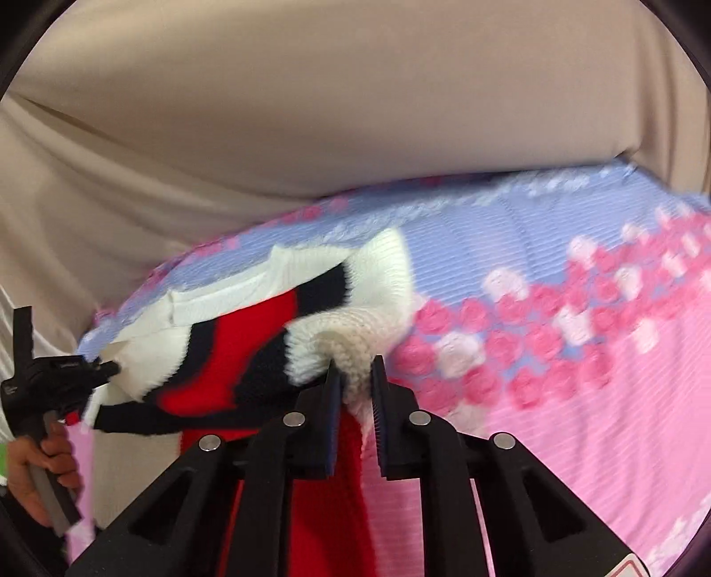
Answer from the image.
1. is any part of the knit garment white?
Yes, parts of it are white.
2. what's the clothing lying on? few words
A pink and blue floral sheet
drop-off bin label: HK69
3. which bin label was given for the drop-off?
The drop-off bin label is HK69.
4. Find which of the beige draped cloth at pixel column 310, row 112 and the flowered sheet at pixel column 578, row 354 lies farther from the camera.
The beige draped cloth
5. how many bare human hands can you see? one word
One
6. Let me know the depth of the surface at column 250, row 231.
42.7 cm
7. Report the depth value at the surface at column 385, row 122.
24.7 cm
